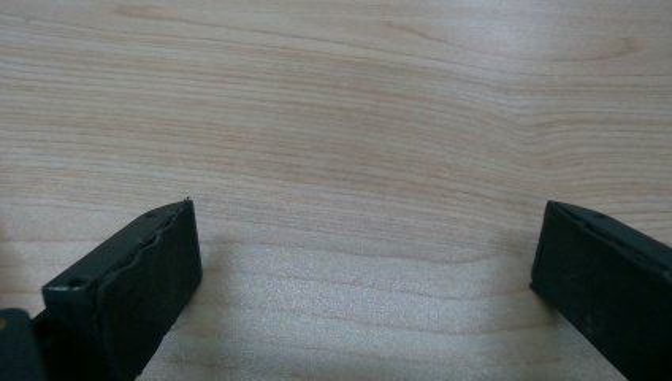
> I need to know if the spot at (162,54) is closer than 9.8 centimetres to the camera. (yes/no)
no
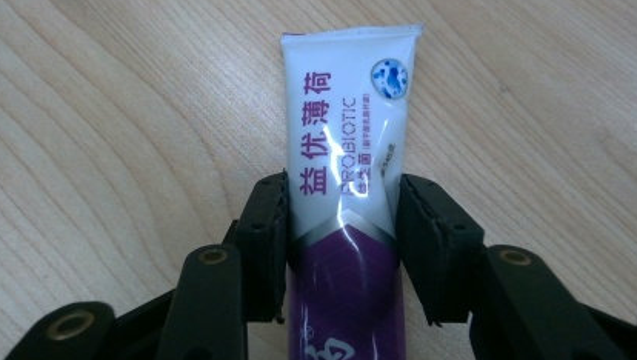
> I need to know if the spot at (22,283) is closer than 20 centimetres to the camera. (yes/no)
yes
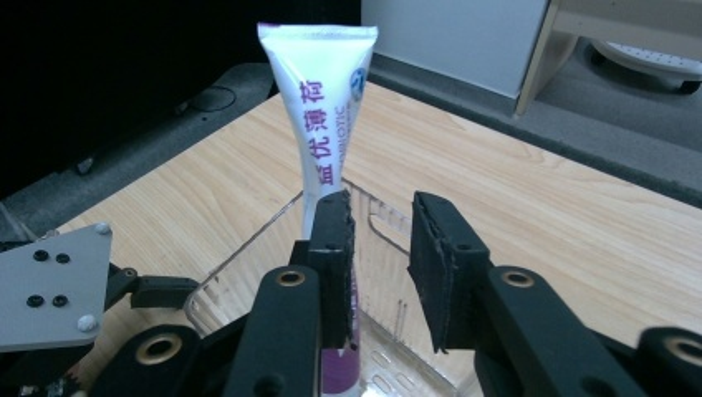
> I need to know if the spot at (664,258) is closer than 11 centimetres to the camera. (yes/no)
no
